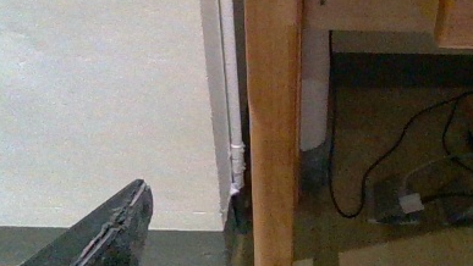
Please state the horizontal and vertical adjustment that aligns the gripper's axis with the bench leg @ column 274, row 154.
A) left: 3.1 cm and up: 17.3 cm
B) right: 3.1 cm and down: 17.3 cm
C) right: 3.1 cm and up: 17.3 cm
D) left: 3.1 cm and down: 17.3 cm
D) left: 3.1 cm and down: 17.3 cm
